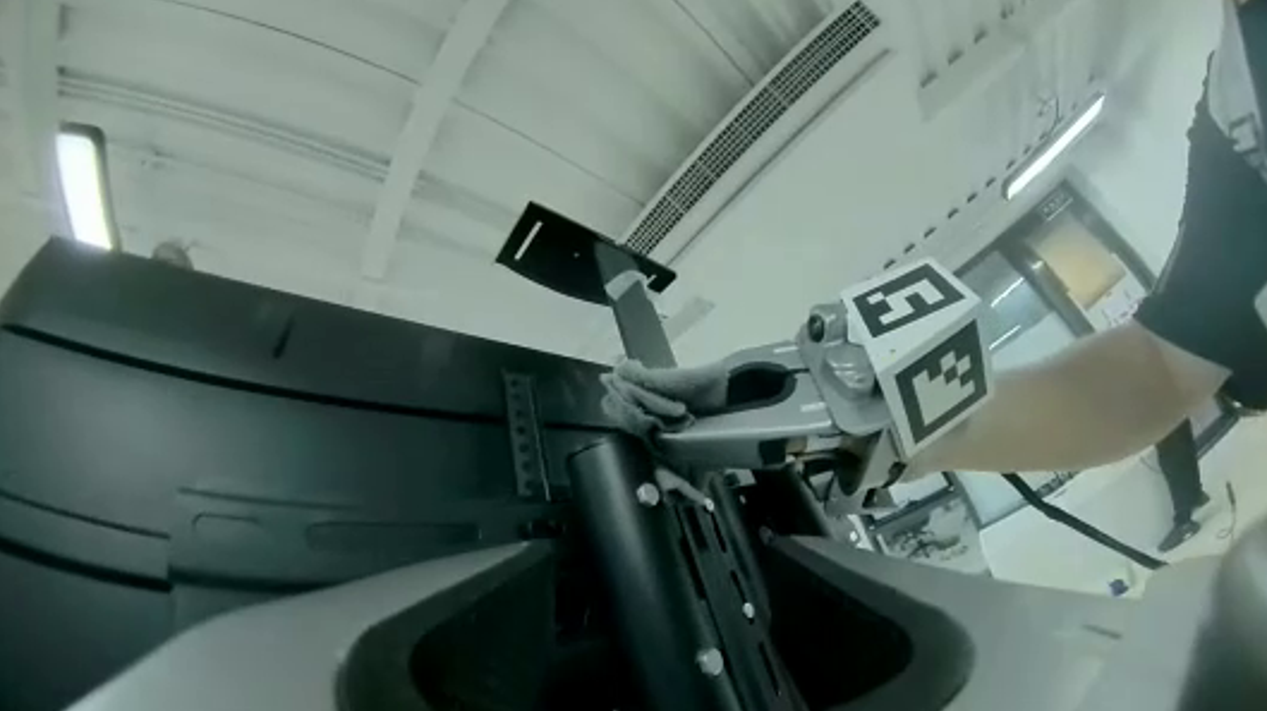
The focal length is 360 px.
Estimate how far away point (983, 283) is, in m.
2.836
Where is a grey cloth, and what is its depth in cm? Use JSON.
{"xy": [647, 398], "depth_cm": 20.1}
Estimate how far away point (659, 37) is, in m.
1.062
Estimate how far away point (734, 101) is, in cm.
137.0
